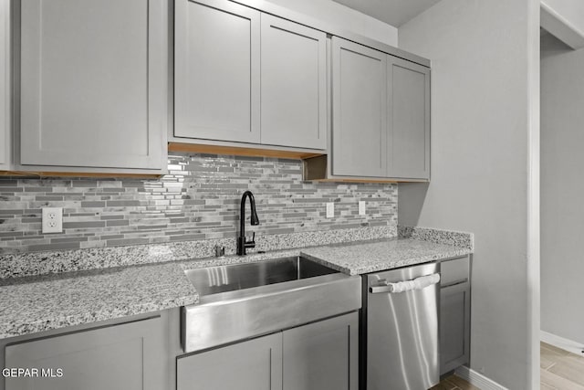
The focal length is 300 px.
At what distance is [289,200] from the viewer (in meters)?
2.09

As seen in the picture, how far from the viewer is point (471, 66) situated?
2066mm

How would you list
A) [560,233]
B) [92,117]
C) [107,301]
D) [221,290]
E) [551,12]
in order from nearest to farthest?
1. [107,301]
2. [92,117]
3. [221,290]
4. [551,12]
5. [560,233]

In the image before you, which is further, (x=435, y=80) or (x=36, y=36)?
(x=435, y=80)

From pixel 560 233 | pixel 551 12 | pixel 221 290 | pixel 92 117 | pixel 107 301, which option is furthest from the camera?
pixel 560 233

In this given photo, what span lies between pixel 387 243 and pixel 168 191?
1547 mm

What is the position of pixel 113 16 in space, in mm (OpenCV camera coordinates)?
(-763, -761, 1296)

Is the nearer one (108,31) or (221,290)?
(108,31)

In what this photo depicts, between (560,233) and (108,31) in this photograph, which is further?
(560,233)

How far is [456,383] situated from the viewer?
2.04m

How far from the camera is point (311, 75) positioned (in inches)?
70.7

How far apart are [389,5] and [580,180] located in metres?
2.08

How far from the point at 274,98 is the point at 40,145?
107cm

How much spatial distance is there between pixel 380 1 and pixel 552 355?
118 inches

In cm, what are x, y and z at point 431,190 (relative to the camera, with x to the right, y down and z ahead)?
(107, -4, 233)

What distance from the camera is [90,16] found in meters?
1.26

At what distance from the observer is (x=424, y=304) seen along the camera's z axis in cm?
177

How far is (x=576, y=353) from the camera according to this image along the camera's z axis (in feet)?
7.72

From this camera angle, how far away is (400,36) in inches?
103

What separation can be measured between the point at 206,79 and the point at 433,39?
1.82 m

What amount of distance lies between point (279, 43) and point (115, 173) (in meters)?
1.09

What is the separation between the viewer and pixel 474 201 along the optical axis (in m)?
2.03

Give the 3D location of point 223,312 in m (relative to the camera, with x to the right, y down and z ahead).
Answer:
(-0.26, 0.45, 1.16)
